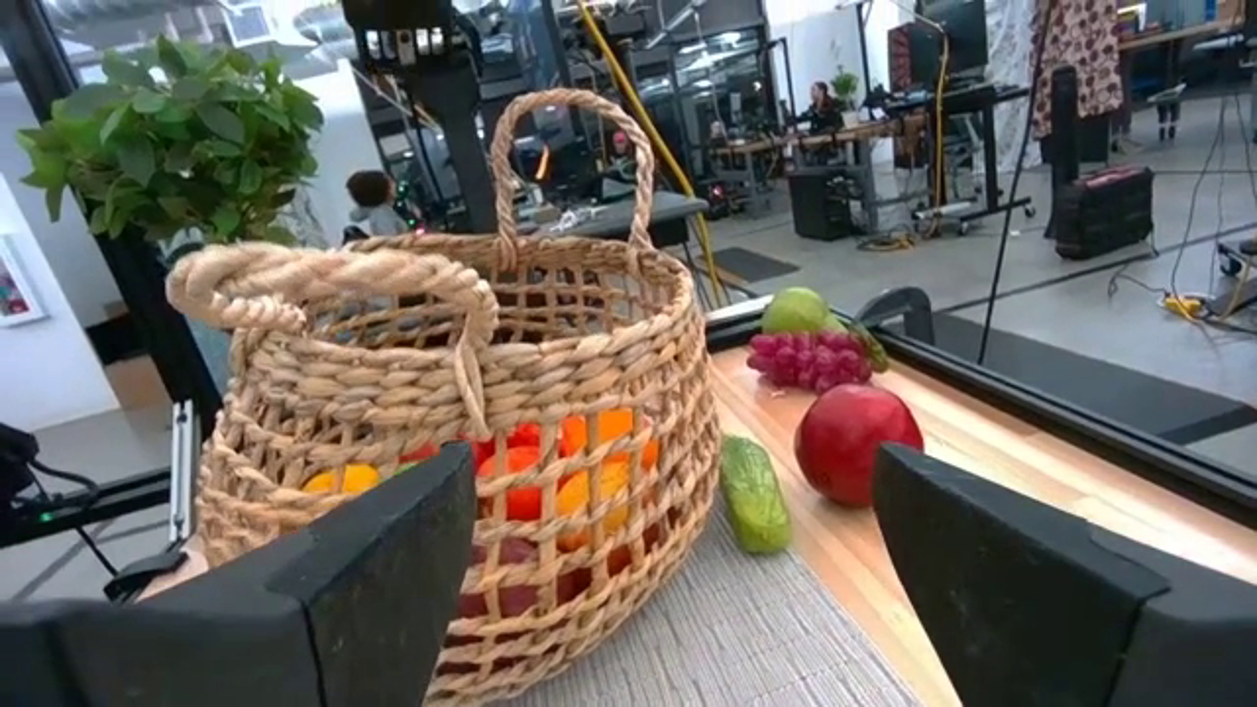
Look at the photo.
Mirror this picture across its horizontal midline: is the red apple now right or left of centre?
=> right
Would a gripper starting at the right edge of the image have less or more risk of hitting the red apple than one at the left edge?
=> more
Pulling a blind down over this picture from the top, which disappears first: the green cucumber or the green pear?
=> the green pear
If a depth cutoff kept only the closer of the green pear and the red apple, would the green pear be kept?
=> no
